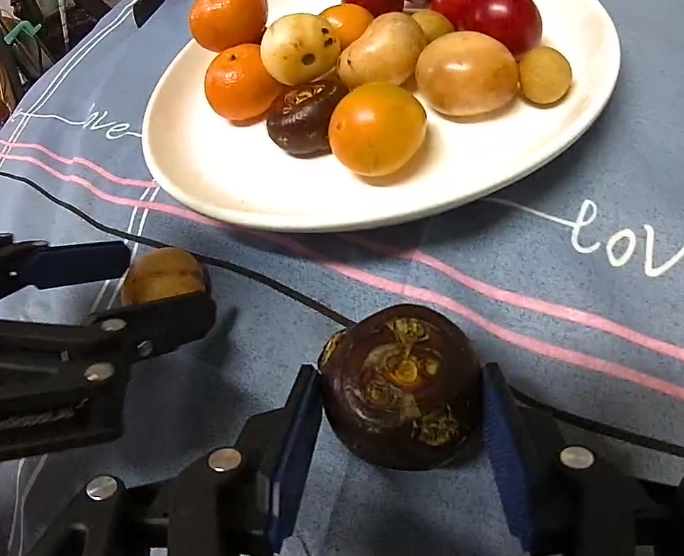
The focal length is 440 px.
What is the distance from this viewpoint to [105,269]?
0.191 metres

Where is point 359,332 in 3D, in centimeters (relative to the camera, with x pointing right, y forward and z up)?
(0.5, 12.0, -1.5)

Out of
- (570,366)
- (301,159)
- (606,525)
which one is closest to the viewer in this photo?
(606,525)

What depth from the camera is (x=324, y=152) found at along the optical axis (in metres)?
0.197

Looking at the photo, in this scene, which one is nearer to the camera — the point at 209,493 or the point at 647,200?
the point at 209,493

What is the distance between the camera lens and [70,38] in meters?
1.235

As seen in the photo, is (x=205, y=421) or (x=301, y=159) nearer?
(x=205, y=421)

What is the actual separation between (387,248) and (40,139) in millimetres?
372

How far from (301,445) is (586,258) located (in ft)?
0.386

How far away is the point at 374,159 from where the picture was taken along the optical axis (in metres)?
0.160

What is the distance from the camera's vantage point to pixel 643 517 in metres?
0.057

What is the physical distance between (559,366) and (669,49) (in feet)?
0.630

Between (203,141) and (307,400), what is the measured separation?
172 mm

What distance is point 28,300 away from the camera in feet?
0.775

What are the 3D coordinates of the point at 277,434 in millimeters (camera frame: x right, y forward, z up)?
(-15, 91, -34)

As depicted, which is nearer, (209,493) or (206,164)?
(209,493)

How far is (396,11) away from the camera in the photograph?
8.84 inches

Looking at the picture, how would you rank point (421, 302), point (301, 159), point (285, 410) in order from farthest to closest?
point (301, 159), point (421, 302), point (285, 410)

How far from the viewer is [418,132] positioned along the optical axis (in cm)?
16.0

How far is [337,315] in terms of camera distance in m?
0.165

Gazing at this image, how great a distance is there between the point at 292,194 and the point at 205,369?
3.31 inches

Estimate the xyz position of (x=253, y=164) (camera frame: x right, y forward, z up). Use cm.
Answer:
(-4.5, 20.9, 5.5)

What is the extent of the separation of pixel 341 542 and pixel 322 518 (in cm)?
1.0
